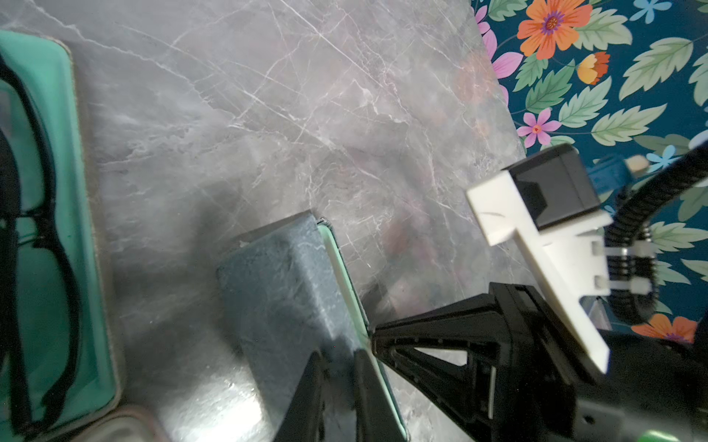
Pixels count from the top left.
The distance from the camera to point <215, 49> comes out to 172 millimeters.
The segment joining point <327, 281> and point <254, 112> has a length of 138 millimeters.
Point <327, 281> appears at a camera distance of 97 millimeters.
Point <112, 105> sits 137 millimeters from the camera.
By my estimate, point <145, 268> is 131 millimeters from the camera.
